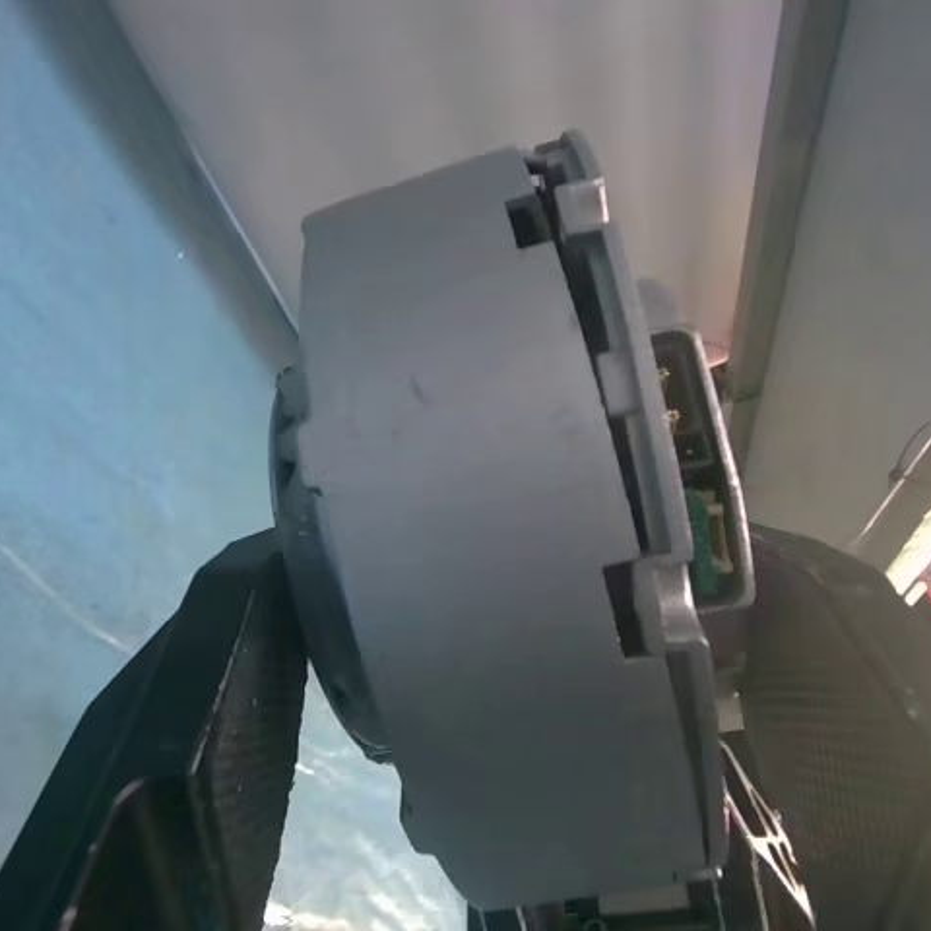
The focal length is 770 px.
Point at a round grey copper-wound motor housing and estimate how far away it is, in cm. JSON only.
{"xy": [476, 480], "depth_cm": 7.2}
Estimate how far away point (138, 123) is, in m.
0.417
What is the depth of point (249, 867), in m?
0.074
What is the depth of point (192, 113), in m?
0.467
